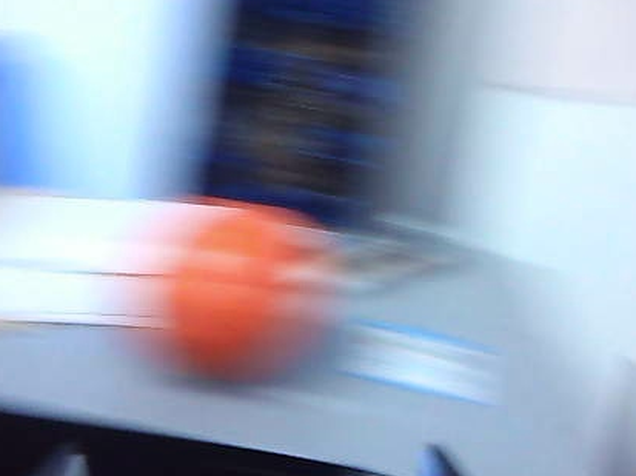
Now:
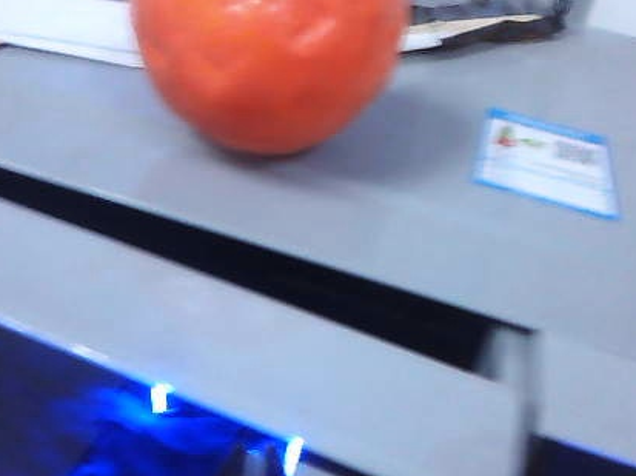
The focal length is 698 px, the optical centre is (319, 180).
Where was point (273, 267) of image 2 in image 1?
[246, 458]
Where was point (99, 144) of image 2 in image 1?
[118, 385]
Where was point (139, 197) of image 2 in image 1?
[151, 419]
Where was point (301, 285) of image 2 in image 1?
[266, 469]
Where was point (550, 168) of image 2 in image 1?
[435, 368]
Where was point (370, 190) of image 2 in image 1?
[309, 397]
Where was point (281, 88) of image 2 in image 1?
[243, 334]
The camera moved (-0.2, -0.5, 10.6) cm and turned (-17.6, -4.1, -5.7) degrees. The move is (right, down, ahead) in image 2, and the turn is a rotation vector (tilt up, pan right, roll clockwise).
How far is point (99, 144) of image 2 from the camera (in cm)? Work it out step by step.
Same point in image 1: (118, 385)
Lens distortion: small
Corrected for the turn = (118, 385) rotated by (17.6, 4.1, 5.7) degrees = (170, 146)
Disparity in x = 170 - 99 = 71 px
Pixels from centre = 170 - 319 = -149 px
Depth = (focal length * move right - pixels from centre * move ahead) / disparity = (698 * (-0.2) - (-149) * 10.6) / 71 = (-139.6 - (-1579.4)) / 71 = 1439.8 / 71 = 20.3 cm
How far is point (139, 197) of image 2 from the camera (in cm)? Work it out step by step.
Same point in image 1: (151, 419)
Lens distortion: small
Corrected for the turn = (151, 419) rotated by (17.6, 4.1, 5.7) degrees = (199, 180)
Disparity in x = 199 - 139 = 60 px
Pixels from centre = 199 - 319 = -120 px
Depth = (focal length * move right - pixels from centre * move ahead) / disparity = (698 * (-0.2) - (-120) * 10.6) / 60 = (-139.6 - (-1272)) / 60 = 1132.4 / 60 = 18.9 cm
